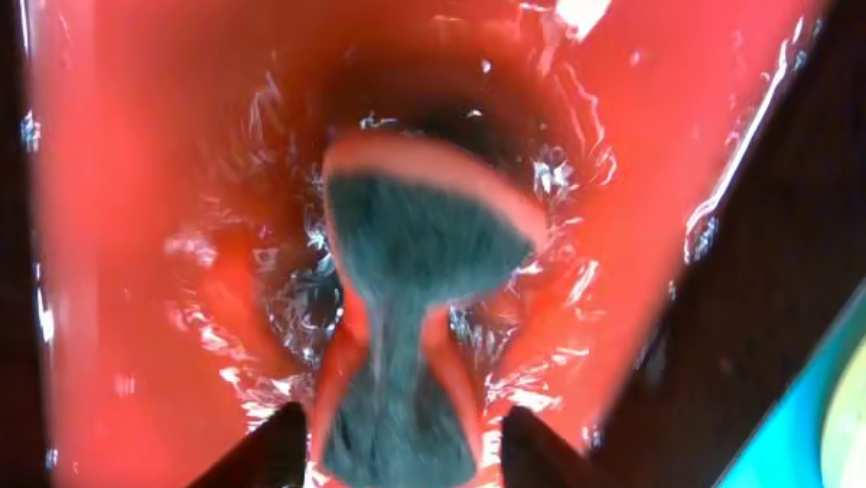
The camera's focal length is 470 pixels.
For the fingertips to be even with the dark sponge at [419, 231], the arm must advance 1.4 centimetres.
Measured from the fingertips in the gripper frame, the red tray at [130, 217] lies 7.1 centimetres left, 2.9 centimetres up and 4.2 centimetres forward.
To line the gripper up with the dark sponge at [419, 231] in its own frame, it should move 0.3 centimetres right and 3.7 centimetres up.
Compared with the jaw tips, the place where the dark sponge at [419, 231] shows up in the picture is higher.
